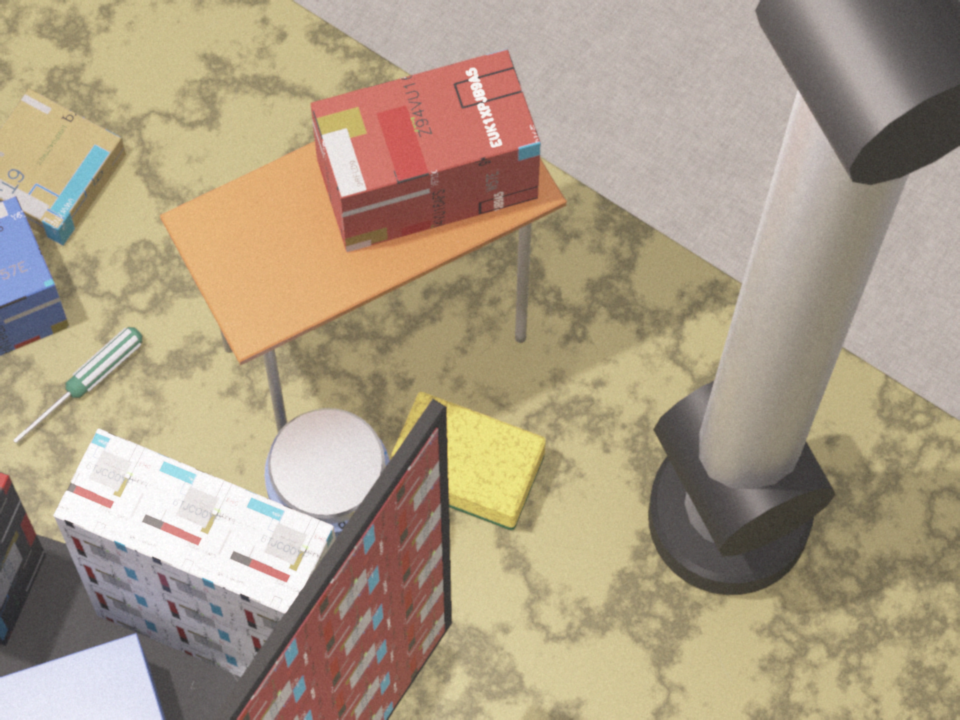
camera range to the box at (185, 552)	5.4 ft
camera range to the sponge at (485, 462)	6.0 ft
camera range to the spot at pixel (207, 605)	5.5 ft
